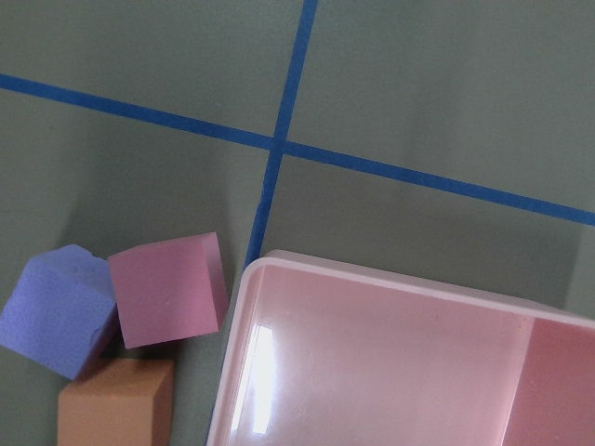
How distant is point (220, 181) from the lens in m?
0.323

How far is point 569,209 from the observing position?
34.1 centimetres

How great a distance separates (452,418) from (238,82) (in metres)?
0.312

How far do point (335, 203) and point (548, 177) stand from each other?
0.170 meters

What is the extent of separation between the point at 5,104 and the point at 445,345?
37.8 cm

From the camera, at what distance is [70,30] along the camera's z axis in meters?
0.309

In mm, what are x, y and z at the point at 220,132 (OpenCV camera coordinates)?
(-57, -67, 320)

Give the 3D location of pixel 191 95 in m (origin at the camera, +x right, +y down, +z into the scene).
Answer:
(-0.078, -0.093, 0.317)

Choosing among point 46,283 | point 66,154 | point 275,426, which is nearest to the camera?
point 46,283

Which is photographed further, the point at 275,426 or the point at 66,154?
the point at 275,426

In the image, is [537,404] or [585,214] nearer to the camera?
[537,404]

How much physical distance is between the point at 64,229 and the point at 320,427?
24.9 cm

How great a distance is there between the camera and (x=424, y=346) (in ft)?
1.110

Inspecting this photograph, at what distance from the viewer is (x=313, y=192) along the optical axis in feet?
1.076

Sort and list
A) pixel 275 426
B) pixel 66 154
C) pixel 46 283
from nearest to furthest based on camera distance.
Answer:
pixel 46 283 → pixel 66 154 → pixel 275 426

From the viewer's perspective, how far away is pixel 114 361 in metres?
0.318

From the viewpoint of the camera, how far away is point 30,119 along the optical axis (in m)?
0.312

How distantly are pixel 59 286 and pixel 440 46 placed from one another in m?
0.314

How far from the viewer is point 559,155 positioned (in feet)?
1.104

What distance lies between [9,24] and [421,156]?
1.039ft

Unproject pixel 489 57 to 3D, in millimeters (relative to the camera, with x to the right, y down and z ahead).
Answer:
(147, -126, 327)

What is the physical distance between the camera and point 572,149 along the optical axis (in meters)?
0.337
